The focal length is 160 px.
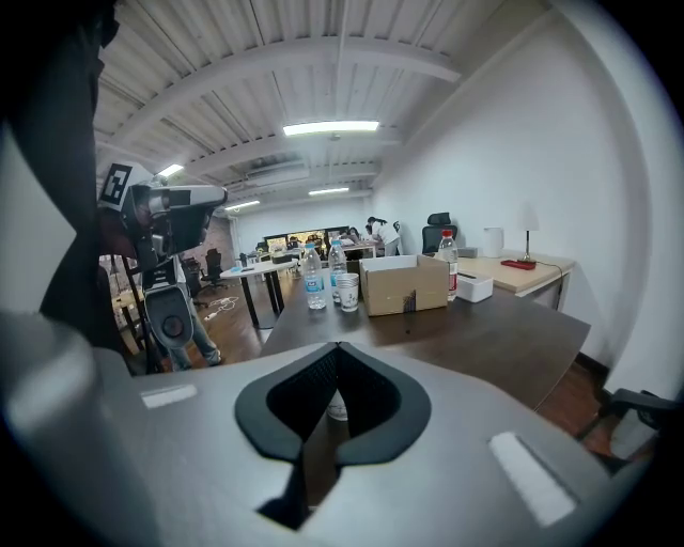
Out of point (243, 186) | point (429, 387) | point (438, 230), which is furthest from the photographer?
point (243, 186)

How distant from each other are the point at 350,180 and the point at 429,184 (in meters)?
2.968

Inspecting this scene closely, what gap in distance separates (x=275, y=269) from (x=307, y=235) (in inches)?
134.50

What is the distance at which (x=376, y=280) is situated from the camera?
40.3 centimetres

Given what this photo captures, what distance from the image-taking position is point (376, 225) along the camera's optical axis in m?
2.951

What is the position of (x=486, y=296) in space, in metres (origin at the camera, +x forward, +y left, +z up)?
(0.398, -0.454, -0.094)

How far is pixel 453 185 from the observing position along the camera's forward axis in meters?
1.647

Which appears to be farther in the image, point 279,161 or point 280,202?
point 280,202

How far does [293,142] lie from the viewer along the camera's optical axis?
88.47 inches

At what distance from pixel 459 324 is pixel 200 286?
3710 millimetres

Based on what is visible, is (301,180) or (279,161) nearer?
(279,161)

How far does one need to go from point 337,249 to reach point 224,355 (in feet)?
5.329

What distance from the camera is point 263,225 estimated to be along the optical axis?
4647 millimetres

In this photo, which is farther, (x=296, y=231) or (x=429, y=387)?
(x=296, y=231)

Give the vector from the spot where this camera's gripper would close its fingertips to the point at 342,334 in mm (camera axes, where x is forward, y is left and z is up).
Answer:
(251, -8, -107)

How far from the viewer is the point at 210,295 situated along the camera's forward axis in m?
3.019

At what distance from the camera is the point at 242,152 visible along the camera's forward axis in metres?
2.165

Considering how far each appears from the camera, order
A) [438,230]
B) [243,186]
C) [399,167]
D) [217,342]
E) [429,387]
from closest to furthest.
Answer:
1. [429,387]
2. [217,342]
3. [438,230]
4. [399,167]
5. [243,186]

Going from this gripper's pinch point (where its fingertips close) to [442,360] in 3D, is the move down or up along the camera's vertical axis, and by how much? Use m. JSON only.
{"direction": "down", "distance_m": 0.112}

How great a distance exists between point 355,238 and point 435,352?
338.0cm

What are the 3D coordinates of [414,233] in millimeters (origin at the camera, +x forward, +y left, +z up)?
(2873, -1375, 636)

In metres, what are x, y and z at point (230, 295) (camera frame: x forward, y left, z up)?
(2.989, 2.380, -0.613)

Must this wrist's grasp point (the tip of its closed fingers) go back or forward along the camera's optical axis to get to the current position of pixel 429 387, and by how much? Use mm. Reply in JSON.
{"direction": "back", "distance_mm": 53}

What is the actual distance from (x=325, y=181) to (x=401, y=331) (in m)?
4.773

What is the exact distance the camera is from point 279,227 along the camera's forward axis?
4.711m

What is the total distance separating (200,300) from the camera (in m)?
2.722

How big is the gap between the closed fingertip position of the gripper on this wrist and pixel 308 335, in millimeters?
295
